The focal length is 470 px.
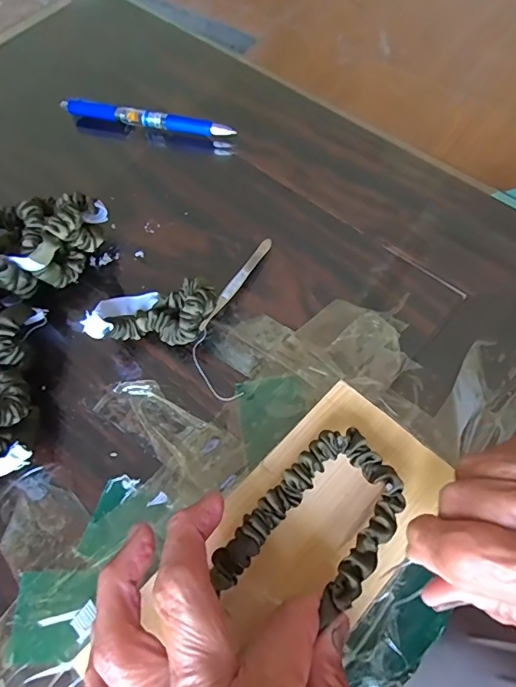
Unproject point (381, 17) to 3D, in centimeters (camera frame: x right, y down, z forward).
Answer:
(34.3, -90.7, 129.8)

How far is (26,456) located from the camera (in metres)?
0.252

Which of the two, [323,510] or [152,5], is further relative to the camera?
[152,5]

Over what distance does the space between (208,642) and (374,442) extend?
126mm

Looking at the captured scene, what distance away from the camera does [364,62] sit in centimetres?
136.0

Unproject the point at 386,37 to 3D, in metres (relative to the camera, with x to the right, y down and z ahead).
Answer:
(0.362, -0.861, 1.313)

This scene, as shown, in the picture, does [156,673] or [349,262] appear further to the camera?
[349,262]

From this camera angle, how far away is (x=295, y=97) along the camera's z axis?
1.285ft

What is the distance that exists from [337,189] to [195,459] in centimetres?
22.4

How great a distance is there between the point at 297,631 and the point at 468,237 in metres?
0.272

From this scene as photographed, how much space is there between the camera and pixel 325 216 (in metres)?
0.341

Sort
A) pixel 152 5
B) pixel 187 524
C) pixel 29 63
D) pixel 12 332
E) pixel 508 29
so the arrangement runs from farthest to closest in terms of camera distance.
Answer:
pixel 152 5 → pixel 508 29 → pixel 29 63 → pixel 12 332 → pixel 187 524

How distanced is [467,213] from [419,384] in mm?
143

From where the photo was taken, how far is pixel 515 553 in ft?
0.499

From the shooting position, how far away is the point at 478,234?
1.075 ft

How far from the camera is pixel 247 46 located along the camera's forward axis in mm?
1491

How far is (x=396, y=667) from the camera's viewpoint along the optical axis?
0.716ft

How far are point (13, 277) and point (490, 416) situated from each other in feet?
0.954

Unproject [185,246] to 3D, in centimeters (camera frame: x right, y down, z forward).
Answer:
(-5.2, -7.0, 33.5)

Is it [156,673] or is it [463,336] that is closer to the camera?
[156,673]

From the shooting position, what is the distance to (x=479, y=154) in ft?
4.406

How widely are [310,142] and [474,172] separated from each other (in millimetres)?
1203

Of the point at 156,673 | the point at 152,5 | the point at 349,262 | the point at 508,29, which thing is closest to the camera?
the point at 156,673
